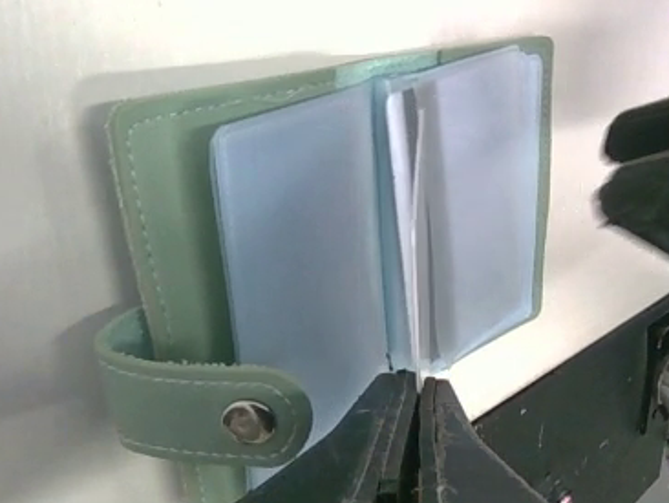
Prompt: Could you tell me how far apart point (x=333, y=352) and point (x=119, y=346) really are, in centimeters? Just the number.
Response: 5.7

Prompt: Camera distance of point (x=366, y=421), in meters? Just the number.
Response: 0.109

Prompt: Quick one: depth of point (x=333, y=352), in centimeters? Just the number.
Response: 18.5

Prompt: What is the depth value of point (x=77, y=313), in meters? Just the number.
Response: 0.153

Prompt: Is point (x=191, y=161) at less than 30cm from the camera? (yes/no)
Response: Yes.

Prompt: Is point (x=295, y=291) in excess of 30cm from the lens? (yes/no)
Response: No.

